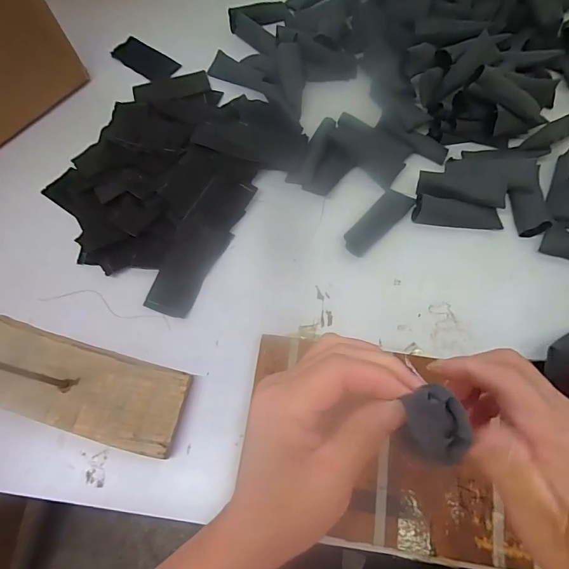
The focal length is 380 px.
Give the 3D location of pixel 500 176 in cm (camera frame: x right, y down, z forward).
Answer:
(26.8, -13.4, 46.6)

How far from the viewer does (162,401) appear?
38.4cm

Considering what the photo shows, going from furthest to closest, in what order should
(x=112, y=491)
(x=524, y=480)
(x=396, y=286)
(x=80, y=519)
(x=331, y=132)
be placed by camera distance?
(x=80, y=519) > (x=331, y=132) > (x=396, y=286) > (x=112, y=491) > (x=524, y=480)

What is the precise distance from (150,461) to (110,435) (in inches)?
2.09

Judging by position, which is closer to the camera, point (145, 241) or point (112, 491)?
point (112, 491)

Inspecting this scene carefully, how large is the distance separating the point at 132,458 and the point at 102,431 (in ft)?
0.151

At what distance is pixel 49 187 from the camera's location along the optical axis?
51.6 cm

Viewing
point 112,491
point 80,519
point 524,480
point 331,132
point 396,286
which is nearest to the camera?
point 524,480

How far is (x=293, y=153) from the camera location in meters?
0.508

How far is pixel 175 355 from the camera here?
423 mm

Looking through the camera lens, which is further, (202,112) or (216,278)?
(202,112)

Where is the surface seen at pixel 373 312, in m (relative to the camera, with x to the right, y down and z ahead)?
(0.104, 0.032, 0.439)

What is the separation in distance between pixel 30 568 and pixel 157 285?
0.975 metres

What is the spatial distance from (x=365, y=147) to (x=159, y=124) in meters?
0.289

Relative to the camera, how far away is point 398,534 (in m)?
0.342

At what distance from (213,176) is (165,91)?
0.204m

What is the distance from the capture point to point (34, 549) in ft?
3.076

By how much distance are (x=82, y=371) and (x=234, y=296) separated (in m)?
0.182

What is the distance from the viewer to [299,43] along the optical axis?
0.559 metres

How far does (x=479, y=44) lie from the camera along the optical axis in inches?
19.48

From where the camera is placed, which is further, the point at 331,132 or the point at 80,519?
the point at 80,519

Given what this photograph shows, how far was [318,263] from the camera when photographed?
46.2 centimetres

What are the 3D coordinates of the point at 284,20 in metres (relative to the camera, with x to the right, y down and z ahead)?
(0.001, -0.432, 0.615)
